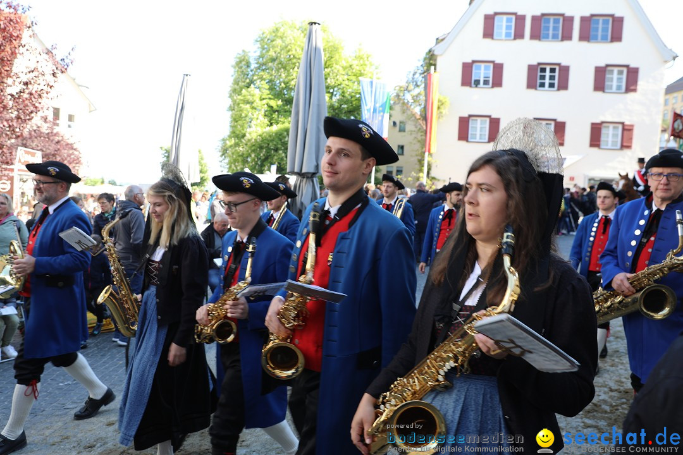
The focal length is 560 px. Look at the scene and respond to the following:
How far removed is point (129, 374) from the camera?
420 centimetres

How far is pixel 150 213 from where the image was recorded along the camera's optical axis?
435 cm

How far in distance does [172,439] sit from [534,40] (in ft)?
114

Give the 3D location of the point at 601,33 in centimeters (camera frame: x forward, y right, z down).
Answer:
(3359, 1548, -1156)

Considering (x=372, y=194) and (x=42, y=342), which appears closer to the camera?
(x=42, y=342)

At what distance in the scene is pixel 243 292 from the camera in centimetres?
344

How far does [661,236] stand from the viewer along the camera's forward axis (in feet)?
14.3

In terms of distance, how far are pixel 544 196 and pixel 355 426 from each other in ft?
4.06

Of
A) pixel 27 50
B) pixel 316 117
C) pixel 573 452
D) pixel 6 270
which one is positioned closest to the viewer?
pixel 573 452

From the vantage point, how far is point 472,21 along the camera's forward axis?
34.1 m

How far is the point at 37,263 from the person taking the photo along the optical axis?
15.6 ft

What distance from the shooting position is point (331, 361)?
2.89 metres

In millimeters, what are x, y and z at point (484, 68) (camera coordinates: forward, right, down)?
(34250, 8707, -9668)

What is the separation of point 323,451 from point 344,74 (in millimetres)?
36074

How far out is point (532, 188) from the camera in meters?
2.25

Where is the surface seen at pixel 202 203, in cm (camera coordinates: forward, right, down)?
(1994, -491, -84)

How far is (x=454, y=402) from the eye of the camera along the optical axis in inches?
84.4

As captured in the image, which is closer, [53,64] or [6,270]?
[6,270]

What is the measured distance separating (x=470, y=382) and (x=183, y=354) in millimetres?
2492

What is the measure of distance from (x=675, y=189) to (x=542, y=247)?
2.86 meters

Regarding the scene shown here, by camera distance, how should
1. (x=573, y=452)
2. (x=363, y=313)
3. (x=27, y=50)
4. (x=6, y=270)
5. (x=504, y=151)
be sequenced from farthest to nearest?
(x=27, y=50), (x=6, y=270), (x=573, y=452), (x=363, y=313), (x=504, y=151)

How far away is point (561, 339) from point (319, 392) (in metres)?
1.34

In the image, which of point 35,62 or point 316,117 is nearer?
point 316,117
